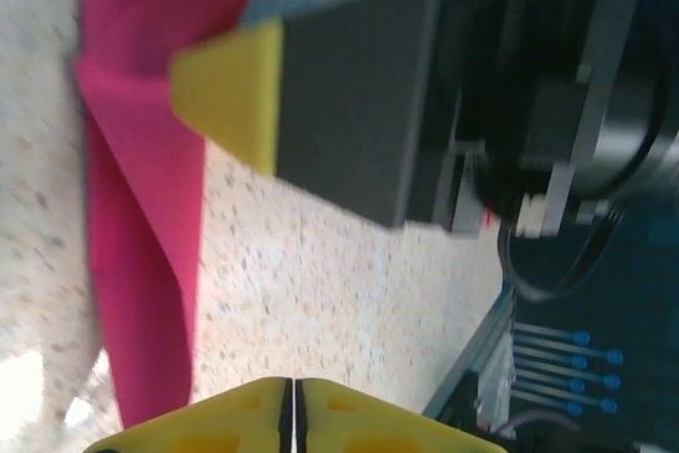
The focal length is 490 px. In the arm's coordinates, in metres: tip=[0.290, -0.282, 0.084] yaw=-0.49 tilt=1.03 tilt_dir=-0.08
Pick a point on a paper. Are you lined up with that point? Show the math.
Paper: at (139, 286)
Where the gripper would land if lowered vertically: (74, 326)
Gap right in the image ~ 0.019 m
Gap up in the image ~ 0.008 m
Image right, in the arm's axes = (cos(yaw), sin(yaw)) = (cos(-0.49), sin(-0.49)) = (0.882, -0.471)
Image up, in the arm's axes = (-sin(yaw), cos(yaw)) = (0.471, 0.882)
Move = gap right * image right + gap up * image up = 0.019 * (0.882, -0.471) + 0.008 * (0.471, 0.882) = (0.021, -0.002) m
New position = tip + move = (0.290, -0.282) + (0.021, -0.002) = (0.311, -0.284) m
Distance to move = sqrt(0.021**2 + (-0.002)**2) = 0.021 m
Lined up (within 0.02 m)? 0.021 >= 0.02, so no
